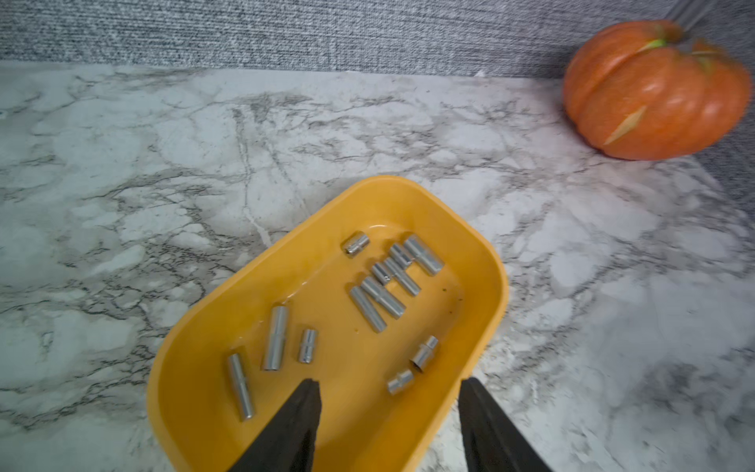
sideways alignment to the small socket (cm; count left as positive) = -1.3
